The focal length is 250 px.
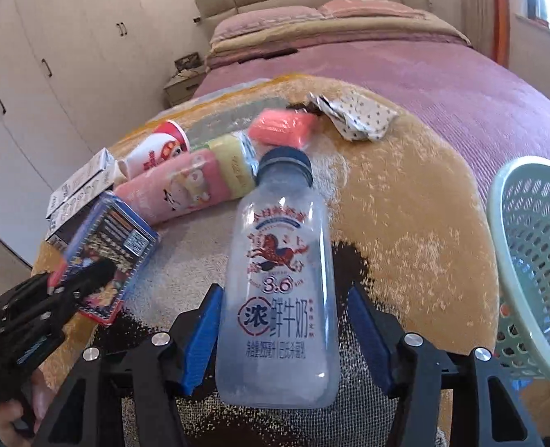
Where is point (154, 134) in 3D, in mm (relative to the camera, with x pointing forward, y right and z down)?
(221, -122, -89)

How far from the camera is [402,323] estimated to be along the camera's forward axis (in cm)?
12.1

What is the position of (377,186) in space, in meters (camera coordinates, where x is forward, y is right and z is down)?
(0.180, 0.077, -0.028)

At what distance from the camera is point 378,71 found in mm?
784

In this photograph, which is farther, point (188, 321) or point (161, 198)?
point (161, 198)

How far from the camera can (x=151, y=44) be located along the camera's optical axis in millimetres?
1622

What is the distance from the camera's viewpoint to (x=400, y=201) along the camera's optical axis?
0.550 ft

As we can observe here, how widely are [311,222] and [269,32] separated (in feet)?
4.983

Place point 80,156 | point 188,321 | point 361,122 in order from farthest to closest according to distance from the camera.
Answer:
point 80,156, point 361,122, point 188,321

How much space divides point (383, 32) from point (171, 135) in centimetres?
155.5

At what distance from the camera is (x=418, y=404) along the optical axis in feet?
0.149

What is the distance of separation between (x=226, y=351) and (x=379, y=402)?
85 mm

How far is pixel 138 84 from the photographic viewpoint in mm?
1504

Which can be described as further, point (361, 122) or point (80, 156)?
point (80, 156)

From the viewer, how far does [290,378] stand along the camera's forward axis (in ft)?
0.296

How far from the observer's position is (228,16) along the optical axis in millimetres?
1450

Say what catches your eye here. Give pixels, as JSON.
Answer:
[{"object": "clear plastic milk bottle", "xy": [279, 283]}]

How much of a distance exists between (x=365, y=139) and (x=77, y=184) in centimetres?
36.4
